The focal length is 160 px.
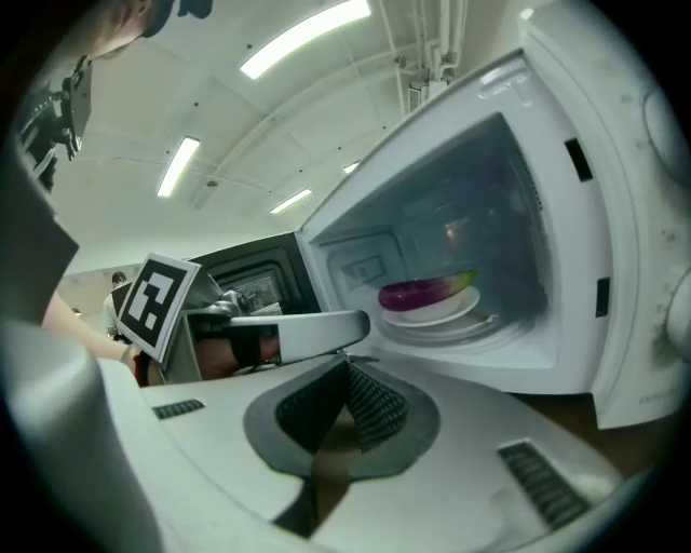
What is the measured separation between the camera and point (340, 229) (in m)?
0.247

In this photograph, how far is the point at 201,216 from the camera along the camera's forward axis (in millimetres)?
2999

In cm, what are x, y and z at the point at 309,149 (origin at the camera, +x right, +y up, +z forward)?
(-74.9, 247.8, 275.6)

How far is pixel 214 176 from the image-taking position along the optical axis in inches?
93.00

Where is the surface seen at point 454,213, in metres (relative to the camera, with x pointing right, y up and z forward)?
(0.223, 0.126, 0.293)

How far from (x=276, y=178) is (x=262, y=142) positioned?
1.096m

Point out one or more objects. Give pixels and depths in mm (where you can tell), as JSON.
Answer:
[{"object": "plate", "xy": [437, 314]}, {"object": "eggplant", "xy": [423, 293], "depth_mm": 221}]

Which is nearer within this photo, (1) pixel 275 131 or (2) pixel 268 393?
(2) pixel 268 393

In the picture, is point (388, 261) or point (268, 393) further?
point (388, 261)

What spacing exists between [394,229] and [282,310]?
325mm

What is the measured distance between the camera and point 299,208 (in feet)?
15.010

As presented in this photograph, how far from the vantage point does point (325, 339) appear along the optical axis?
0.114 meters

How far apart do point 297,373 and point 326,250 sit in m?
0.229

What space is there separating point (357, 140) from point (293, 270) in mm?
3840

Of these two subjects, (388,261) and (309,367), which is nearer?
(309,367)

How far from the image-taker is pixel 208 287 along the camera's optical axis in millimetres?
110

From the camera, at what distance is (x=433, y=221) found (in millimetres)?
334

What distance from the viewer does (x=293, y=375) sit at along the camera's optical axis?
0.076m
